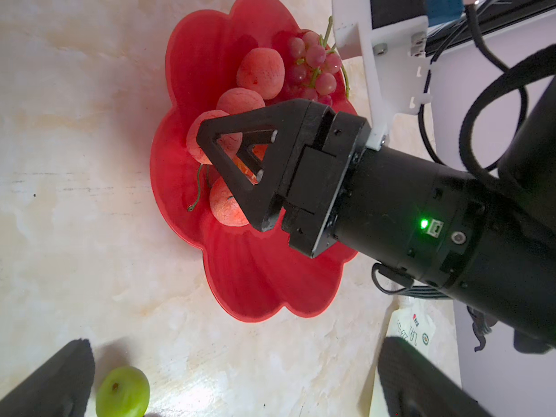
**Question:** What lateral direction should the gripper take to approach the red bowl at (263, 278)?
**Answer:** Right.

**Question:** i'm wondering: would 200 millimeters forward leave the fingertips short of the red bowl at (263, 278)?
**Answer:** No.

